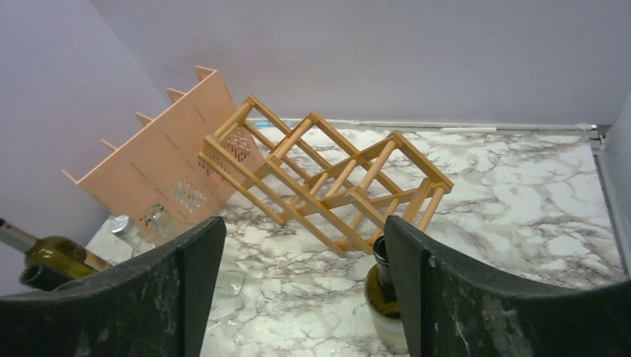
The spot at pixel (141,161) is 22.9 centimetres above the tabletop.
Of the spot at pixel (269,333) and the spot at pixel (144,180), the spot at pixel (144,180) is higher.
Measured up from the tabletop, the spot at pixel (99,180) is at 25.3 centimetres.
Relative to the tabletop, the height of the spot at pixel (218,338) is 0.0 centimetres.
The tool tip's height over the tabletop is 44.8 centimetres.
